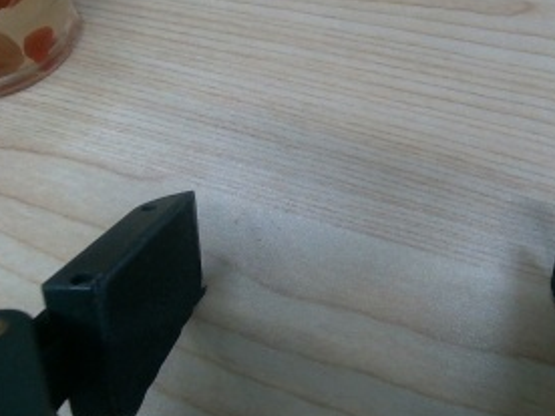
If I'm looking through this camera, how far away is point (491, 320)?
approx. 0.093 m

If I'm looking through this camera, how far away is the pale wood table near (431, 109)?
approx. 0.120 m

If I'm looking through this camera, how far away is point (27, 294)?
approx. 0.111 m

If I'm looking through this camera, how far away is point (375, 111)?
approx. 0.122 m

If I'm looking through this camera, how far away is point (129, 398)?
approx. 0.070 m

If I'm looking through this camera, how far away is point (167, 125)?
approx. 0.128 m

